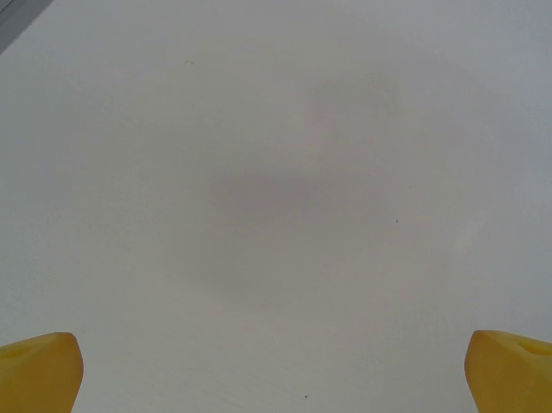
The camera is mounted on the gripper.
Query: Distance from camera: which is greater, the spot at pixel (412, 89) or the spot at pixel (263, 355)?
Result: The spot at pixel (412, 89) is deeper.
Query: Distance from camera: which is greater, the spot at pixel (464, 168) or the spot at pixel (283, 385)?
Result: The spot at pixel (464, 168) is deeper.
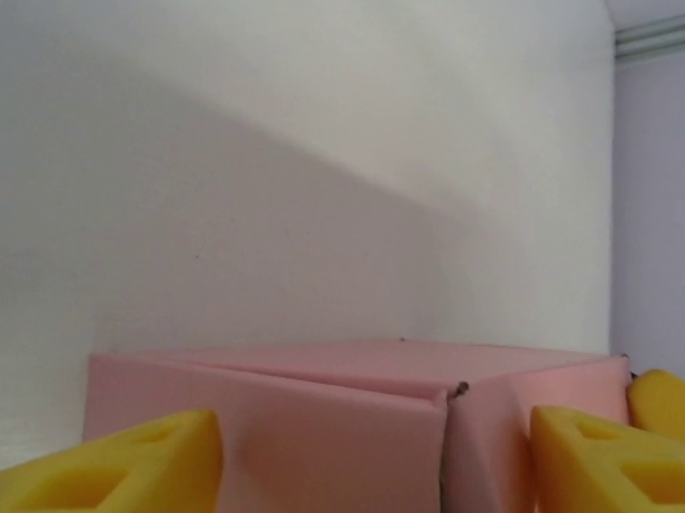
Query: Distance from camera: which is greater, the spot at pixel (86, 59) or the spot at pixel (519, 193)?
Result: The spot at pixel (519, 193) is deeper.
Query: Distance from camera: which is greater, the spot at pixel (417, 167) or the spot at pixel (467, 189)?
Result: The spot at pixel (467, 189) is deeper.
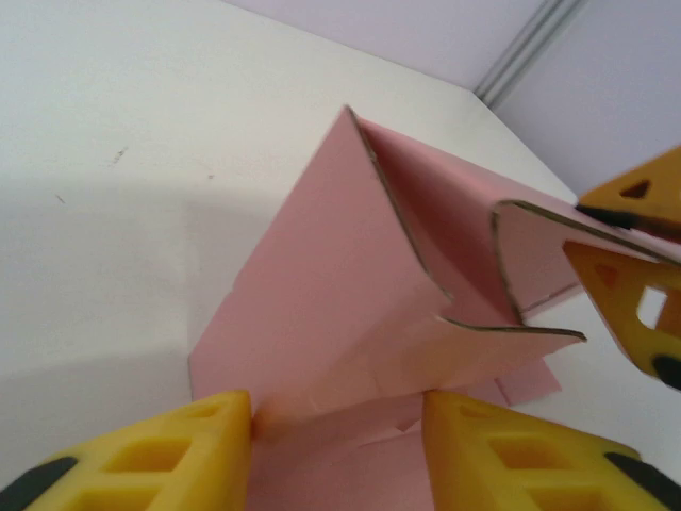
Query: Distance from camera: which is greater, the spot at pixel (362, 154) or the spot at pixel (198, 231)?
Result: The spot at pixel (198, 231) is deeper.
Query: Distance from camera: which is greater, the spot at pixel (266, 186) or the spot at pixel (184, 325)?
Result: The spot at pixel (266, 186) is deeper.
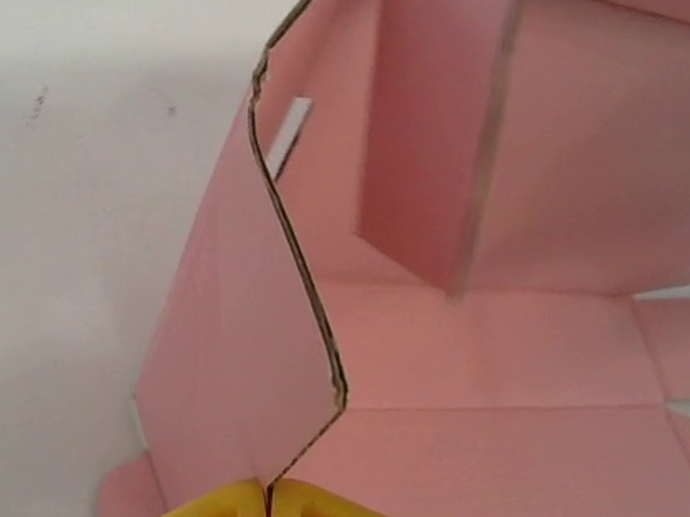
Query: Distance from camera: which is greater, the spot at pixel (14, 409) or the spot at pixel (369, 291)?
Result: The spot at pixel (369, 291) is deeper.
